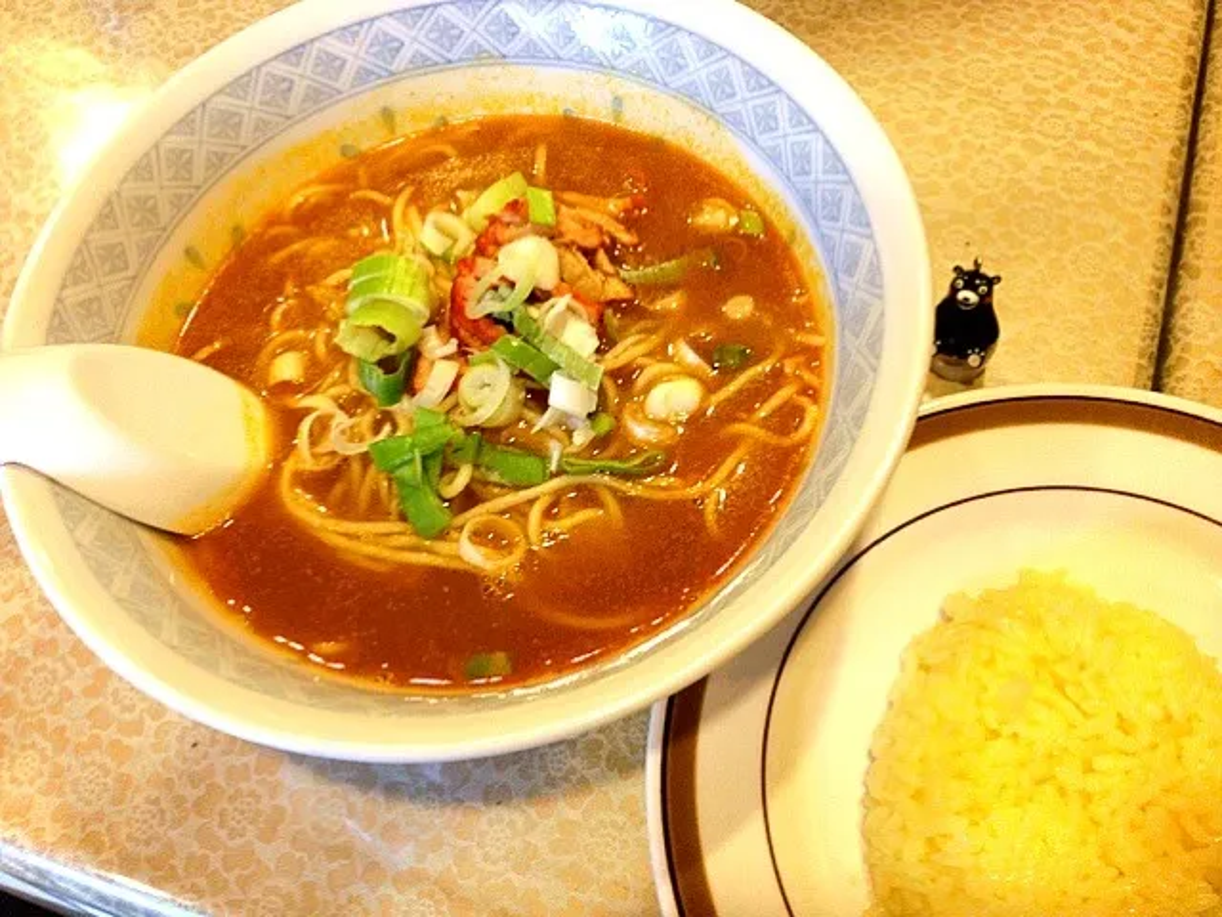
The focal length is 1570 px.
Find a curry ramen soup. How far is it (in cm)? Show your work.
Position in the image: (505, 404)
Opposite edges: (201, 575), (785, 243)
Size in pixels = sqrt((785 - 201)**2 + (575 - 243)**2) = 672 px
Actual size ~ 15.9 cm
Depth = focal length * actual size / size in pixels = 1570 * 15.9 / 672 = 37.1 cm
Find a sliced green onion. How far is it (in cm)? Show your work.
Position in the image: (615, 465)
Opposite edges: (560, 467), (665, 463)
Size in pixels = sqrt((665 - 560)**2 + (467 - 463)**2) = 105 px
Actual size ~ 2.4 cm
Depth = focal length * actual size / size in pixels = 1570 * 2.4 / 105 = 35.9 cm
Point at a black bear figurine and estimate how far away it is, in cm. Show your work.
Position in the image: (965, 325)
Opposite edges: (955, 381), (978, 258)
Size in pixels = sqrt((978 - 955)**2 + (381 - 258)**2) = 125 px
Actual size ~ 3.0 cm
Depth = focal length * actual size / size in pixels = 1570 * 3.0 / 125 = 37.7 cm
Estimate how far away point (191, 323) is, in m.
0.393
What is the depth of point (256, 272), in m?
0.403
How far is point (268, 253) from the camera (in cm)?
40.6
